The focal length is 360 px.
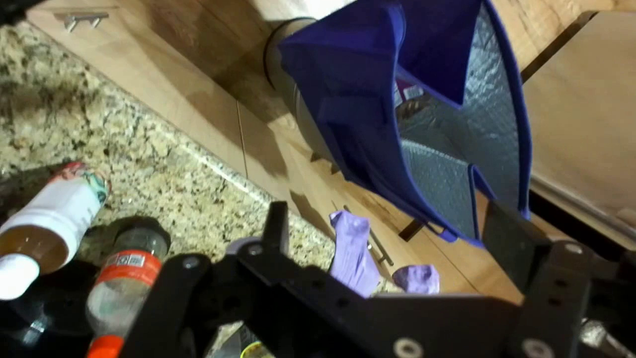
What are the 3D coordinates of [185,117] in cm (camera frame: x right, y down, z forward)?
(-24.2, -11.1, 65.2)

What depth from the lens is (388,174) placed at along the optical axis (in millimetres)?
479

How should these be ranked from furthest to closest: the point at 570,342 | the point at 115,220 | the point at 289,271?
the point at 115,220, the point at 289,271, the point at 570,342

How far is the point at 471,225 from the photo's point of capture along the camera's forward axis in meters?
0.482

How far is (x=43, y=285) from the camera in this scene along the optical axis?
0.519 m

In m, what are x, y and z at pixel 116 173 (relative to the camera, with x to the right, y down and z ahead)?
(-0.278, -0.008, 0.496)

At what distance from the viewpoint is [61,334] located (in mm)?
548

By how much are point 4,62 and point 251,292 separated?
0.471m

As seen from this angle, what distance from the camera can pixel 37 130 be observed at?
448mm

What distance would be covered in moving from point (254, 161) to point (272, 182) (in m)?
0.071

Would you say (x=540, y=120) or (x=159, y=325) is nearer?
(x=159, y=325)

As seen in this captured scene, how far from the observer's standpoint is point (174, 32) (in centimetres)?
118.4

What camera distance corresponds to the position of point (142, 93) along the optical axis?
0.594 m

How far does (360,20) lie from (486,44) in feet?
0.473

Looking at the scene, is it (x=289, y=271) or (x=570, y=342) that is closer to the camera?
(x=570, y=342)

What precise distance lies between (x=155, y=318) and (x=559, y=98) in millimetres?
1760

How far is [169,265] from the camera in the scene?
0.346ft
